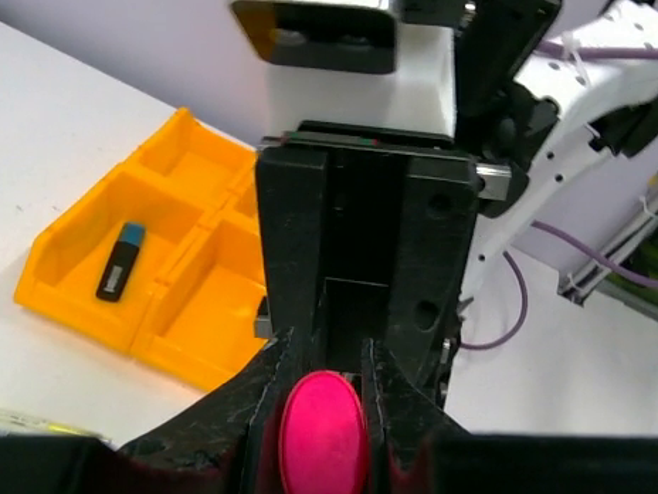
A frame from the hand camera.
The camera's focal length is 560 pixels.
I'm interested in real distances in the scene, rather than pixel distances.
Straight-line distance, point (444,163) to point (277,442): 10.8 centimetres.
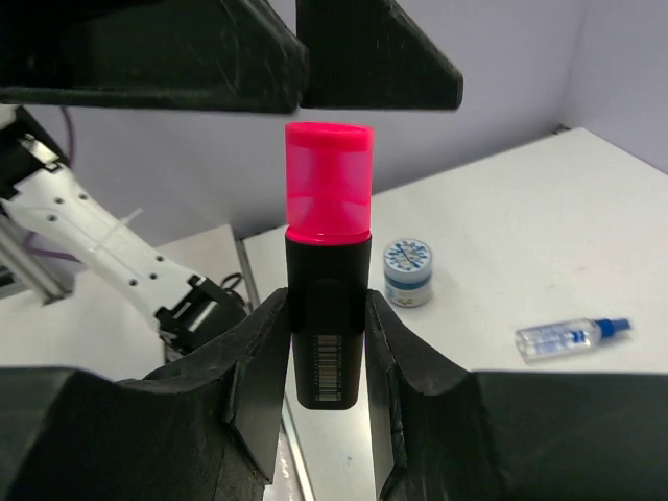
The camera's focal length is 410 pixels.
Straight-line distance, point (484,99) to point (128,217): 66.1 centimetres.
